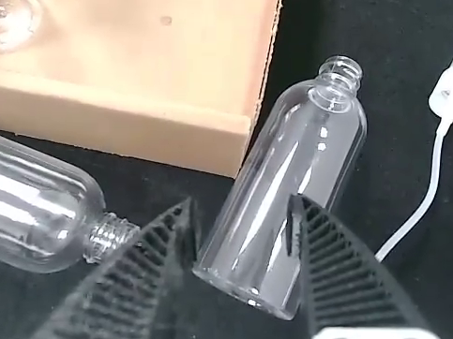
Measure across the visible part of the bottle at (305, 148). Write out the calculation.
Actual span ≈ 10.9 cm
Edges: (240, 298), (346, 57)
Span in the image = sqrt((346 - 240)^2 + (298 - 57)^2) = 263 px
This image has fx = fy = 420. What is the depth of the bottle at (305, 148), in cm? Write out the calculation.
Distance = focal length * actual span / span in the image = 420 * 10.9 / 263 = 17.4 cm
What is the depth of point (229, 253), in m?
0.15
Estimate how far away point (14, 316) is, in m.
0.17
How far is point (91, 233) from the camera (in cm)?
15.9
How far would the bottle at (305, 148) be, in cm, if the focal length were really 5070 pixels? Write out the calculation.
Distance = focal length * actual span / span in the image = 5070 * 10.9 / 263 = 210.1 cm
